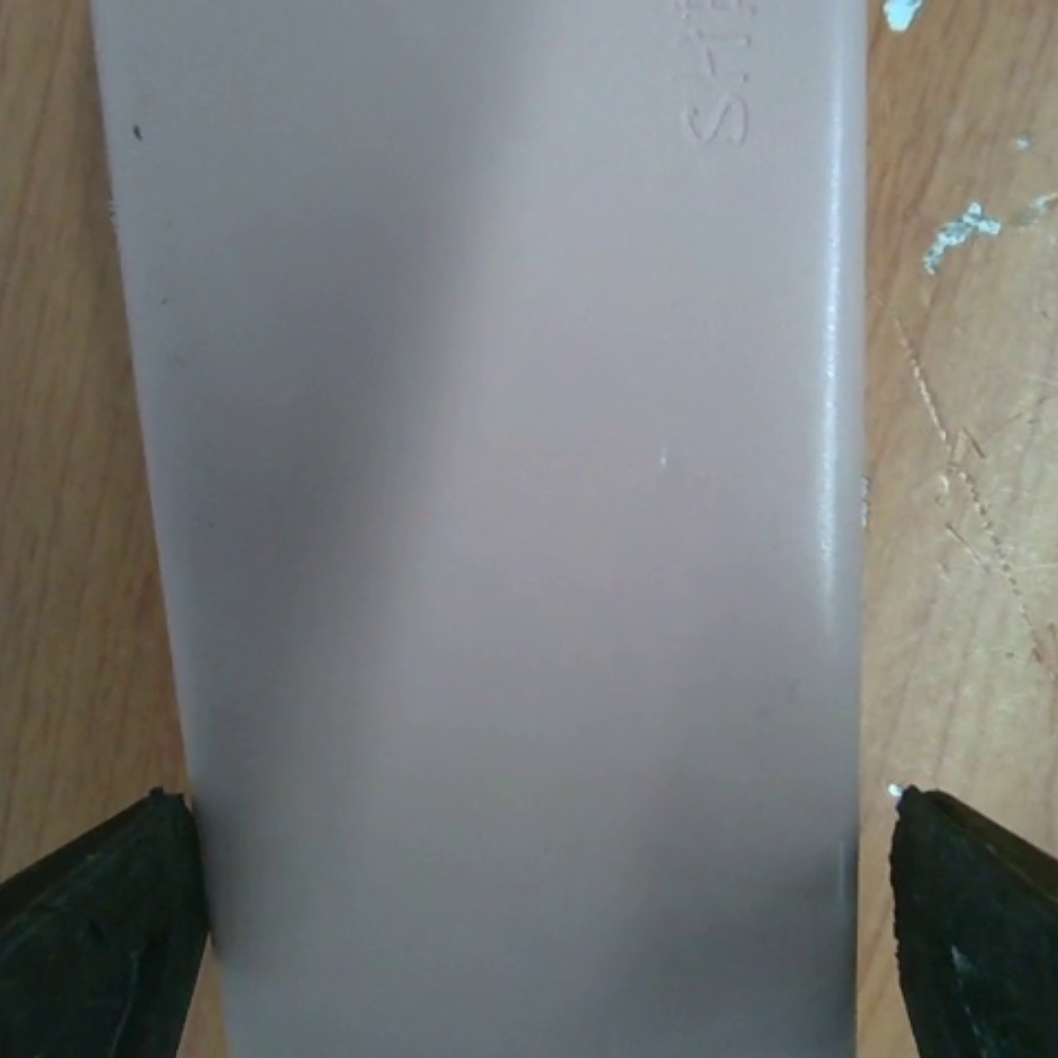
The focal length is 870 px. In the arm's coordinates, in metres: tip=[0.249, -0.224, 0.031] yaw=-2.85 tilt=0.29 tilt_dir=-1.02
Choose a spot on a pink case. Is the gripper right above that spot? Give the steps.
Pink case: pixel (492, 276)
Where the gripper would land: (544, 847)
Gap right in the picture ≈ -0.003 m
Gap up in the picture ≈ 0.059 m
Picture right, in the arm's axes = (cos(yaw), sin(yaw)) = (cos(-2.85), sin(-2.85)) = (-0.958, -0.287)
Picture up, in the arm's axes = (-sin(yaw), cos(yaw)) = (0.287, -0.958)
Move = gap right * picture right + gap up * picture up = -0.003 * (-0.958, -0.287) + 0.059 * (0.287, -0.958) = (0.020, -0.056) m
Goal = tip + move = (0.249, -0.224) + (0.020, -0.056) = (0.269, -0.280) m
Distance to move = sqrt(0.020^2 + (-0.056)^2) = 0.059 m
Lined up (within 0.02 m)? 0.059 >= 0.02, so no
